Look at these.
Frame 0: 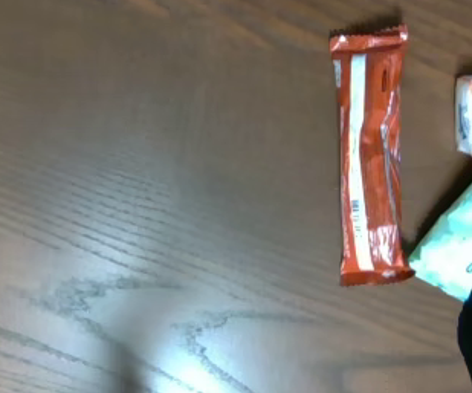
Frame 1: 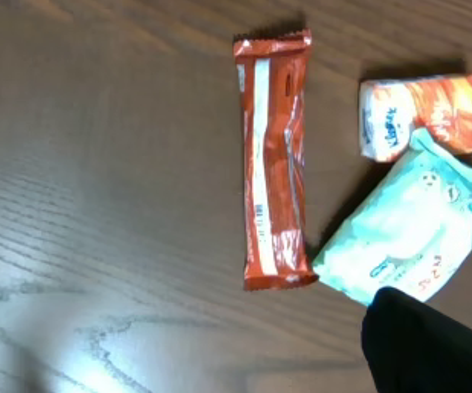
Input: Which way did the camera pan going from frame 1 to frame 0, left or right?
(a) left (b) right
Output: a
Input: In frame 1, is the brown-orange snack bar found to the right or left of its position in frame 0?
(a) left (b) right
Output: a
